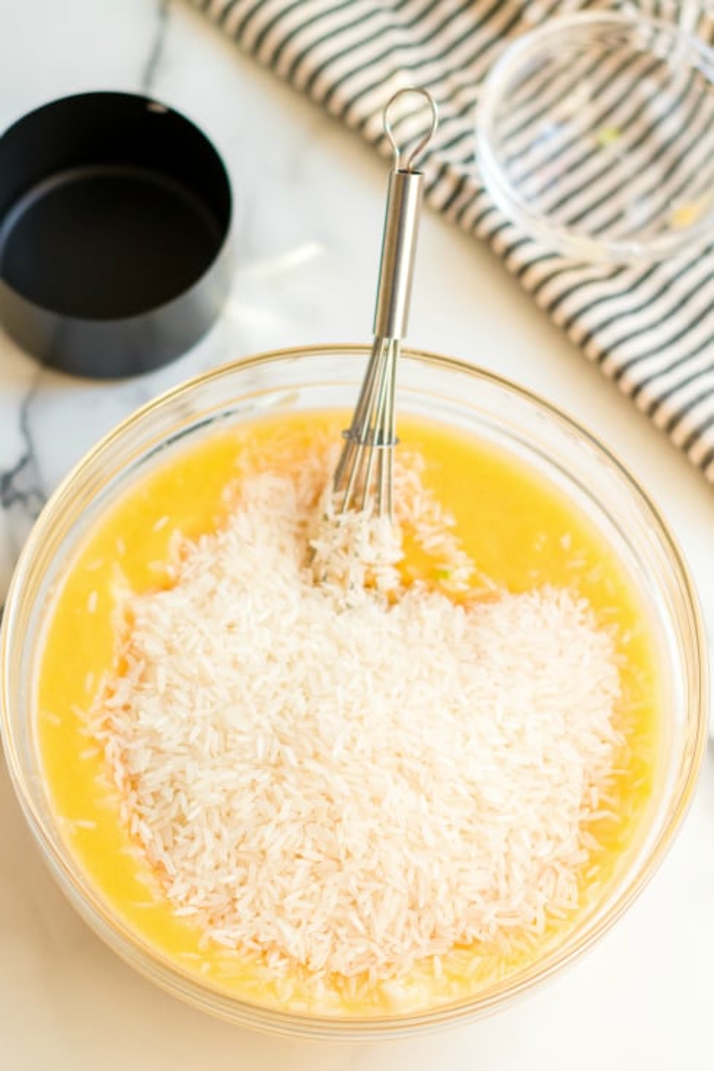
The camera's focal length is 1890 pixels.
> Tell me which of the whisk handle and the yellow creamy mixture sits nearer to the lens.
The whisk handle
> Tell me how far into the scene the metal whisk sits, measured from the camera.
602 mm
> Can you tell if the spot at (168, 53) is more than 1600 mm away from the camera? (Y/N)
N
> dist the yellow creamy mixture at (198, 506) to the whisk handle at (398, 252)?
138 mm
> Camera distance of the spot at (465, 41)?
778 mm
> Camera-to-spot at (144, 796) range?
633 mm
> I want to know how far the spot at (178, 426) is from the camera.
705 mm
